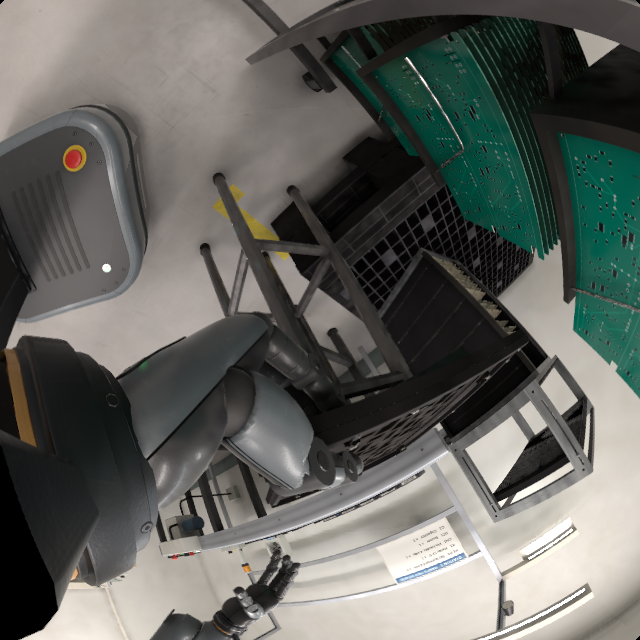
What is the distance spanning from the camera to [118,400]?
1.81 inches

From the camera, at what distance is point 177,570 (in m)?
1.624

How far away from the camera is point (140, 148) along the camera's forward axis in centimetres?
44.5

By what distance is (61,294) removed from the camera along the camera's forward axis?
0.399m

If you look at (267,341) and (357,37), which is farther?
(357,37)

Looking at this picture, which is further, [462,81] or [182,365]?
[462,81]

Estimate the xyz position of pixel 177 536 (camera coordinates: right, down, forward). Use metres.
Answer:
(-0.907, 1.378, 1.164)

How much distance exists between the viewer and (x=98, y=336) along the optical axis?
778mm

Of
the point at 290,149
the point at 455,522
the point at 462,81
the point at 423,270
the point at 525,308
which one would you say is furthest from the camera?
the point at 525,308

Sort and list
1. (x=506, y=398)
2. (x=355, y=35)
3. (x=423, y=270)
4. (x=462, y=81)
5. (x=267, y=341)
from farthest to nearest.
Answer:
1. (x=423, y=270)
2. (x=506, y=398)
3. (x=355, y=35)
4. (x=462, y=81)
5. (x=267, y=341)

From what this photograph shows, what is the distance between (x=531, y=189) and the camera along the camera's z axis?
198 millimetres

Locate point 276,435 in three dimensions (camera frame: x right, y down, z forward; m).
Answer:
(-0.014, 0.038, 0.083)

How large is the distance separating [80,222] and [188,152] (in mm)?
338

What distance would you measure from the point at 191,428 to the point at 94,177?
507mm

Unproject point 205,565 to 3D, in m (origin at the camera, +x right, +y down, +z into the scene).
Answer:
(-1.225, 2.626, 1.862)

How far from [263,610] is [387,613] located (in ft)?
5.458

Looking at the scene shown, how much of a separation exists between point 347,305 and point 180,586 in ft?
10.323

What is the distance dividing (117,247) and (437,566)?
181.5cm

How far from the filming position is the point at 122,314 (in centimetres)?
77.7

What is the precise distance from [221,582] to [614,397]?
3.537m

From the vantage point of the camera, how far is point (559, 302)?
3.762ft

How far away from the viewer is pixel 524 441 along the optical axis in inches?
41.39
